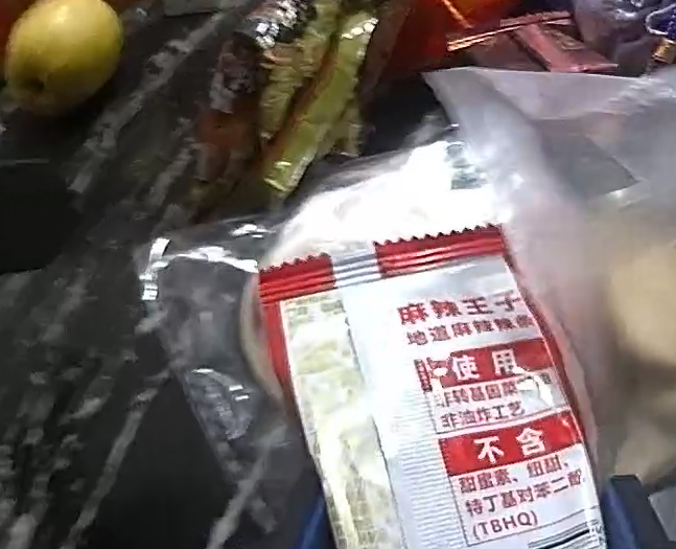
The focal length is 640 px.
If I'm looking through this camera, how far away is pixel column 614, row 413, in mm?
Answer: 111 millimetres.
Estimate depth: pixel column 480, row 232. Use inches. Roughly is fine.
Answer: 5 inches.
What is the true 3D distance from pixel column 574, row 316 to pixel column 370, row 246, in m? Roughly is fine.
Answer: 0.05 metres.
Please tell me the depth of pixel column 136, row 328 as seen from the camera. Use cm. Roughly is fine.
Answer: 19 centimetres.
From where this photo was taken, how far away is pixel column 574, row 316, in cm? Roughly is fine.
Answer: 11 centimetres.
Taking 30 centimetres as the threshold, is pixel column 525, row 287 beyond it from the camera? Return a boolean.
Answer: False
